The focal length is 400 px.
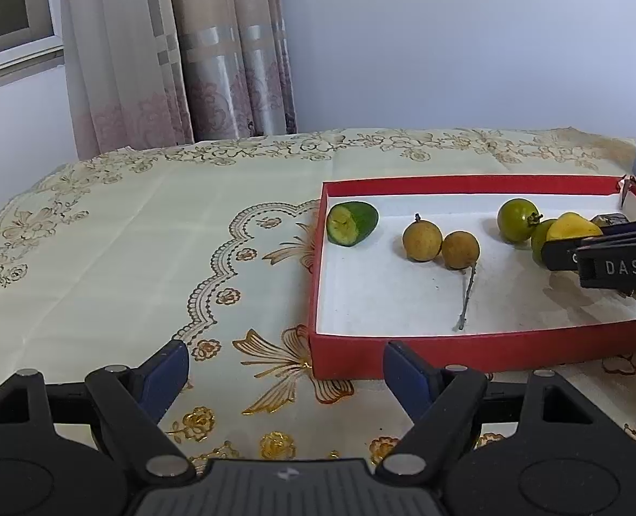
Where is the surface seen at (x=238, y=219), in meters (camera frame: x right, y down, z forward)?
(-0.075, -0.036, 0.374)

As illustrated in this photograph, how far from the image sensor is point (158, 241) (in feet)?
1.156

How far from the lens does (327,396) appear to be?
0.203m

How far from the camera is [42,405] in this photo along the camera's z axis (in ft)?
0.230

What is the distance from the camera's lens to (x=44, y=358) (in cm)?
22.8

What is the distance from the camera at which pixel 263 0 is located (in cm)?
94.4

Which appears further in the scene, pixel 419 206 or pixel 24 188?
pixel 24 188

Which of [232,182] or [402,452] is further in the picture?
[232,182]

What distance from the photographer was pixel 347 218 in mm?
304

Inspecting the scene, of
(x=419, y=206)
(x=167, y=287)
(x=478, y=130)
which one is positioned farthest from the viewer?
(x=478, y=130)

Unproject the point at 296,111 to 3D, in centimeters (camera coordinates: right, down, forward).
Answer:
(-6.6, -48.7, 129.2)

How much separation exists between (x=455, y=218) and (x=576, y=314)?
14.1 cm

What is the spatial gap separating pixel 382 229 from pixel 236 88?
2.249 ft

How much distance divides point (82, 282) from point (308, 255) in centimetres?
19.4

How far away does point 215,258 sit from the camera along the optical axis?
32.3 cm

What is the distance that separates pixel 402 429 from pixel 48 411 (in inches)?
6.30

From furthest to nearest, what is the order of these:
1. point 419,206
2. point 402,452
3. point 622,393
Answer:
point 419,206 → point 622,393 → point 402,452

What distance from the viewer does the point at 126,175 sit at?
49.6 centimetres

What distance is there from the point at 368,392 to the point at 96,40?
82.0 cm

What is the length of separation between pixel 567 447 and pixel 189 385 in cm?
19.9

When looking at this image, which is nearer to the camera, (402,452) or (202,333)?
(402,452)

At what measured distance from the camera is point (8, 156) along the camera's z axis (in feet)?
2.193

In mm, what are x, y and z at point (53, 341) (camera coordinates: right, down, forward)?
(-189, 62, 243)
